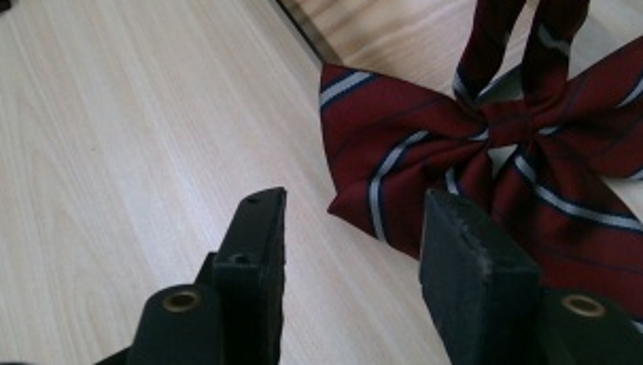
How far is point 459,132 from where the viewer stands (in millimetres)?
163

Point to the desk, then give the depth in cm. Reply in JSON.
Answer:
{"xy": [105, 128], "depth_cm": 25.1}

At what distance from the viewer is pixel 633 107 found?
16.5cm

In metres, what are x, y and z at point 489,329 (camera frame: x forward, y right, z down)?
(0.072, 0.026, 0.023)

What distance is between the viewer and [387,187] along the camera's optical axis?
0.173 meters

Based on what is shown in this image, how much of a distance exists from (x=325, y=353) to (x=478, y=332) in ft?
0.437

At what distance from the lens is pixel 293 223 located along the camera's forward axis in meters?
0.213

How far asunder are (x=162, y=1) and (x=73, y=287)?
6.55 inches

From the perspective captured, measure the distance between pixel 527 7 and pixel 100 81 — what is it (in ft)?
0.735

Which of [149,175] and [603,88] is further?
[149,175]

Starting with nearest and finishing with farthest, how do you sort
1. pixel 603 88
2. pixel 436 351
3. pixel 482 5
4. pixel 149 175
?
pixel 482 5, pixel 603 88, pixel 436 351, pixel 149 175

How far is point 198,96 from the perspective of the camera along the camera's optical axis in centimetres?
24.3

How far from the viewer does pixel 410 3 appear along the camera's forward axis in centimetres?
21.7

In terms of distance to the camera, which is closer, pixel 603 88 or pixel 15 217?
pixel 603 88

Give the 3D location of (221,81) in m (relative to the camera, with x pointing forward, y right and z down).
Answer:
(0.242, -0.053, -0.053)

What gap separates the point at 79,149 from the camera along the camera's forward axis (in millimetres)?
251

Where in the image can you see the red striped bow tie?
[516, 153]

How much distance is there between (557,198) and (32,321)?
252mm

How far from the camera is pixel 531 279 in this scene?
0.230 ft
